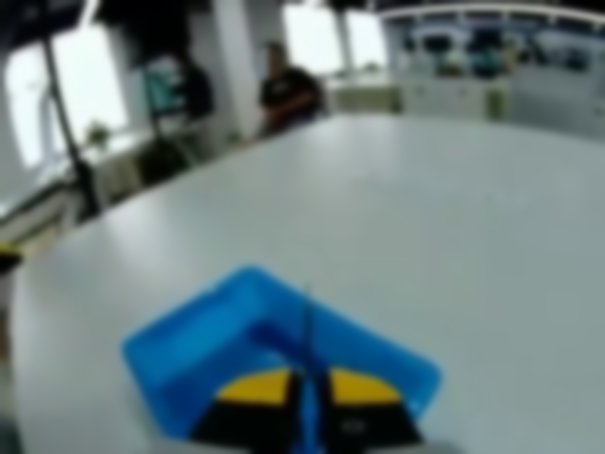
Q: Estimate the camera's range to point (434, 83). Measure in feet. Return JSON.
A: {"answer_ft": 7.0}
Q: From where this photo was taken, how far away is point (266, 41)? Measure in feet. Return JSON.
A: {"answer_ft": 10.8}
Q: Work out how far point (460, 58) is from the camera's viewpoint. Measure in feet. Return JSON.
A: {"answer_ft": 12.6}
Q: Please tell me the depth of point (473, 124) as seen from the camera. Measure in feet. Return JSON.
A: {"answer_ft": 2.6}
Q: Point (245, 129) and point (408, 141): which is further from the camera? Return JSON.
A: {"answer": "point (245, 129)"}
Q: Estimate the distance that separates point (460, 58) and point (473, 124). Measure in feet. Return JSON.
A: {"answer_ft": 14.1}
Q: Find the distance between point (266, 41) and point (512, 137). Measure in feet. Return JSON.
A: {"answer_ft": 11.5}
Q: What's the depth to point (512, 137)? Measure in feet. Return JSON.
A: {"answer_ft": 2.1}
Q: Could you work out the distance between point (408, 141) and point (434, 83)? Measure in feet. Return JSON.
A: {"answer_ft": 6.3}
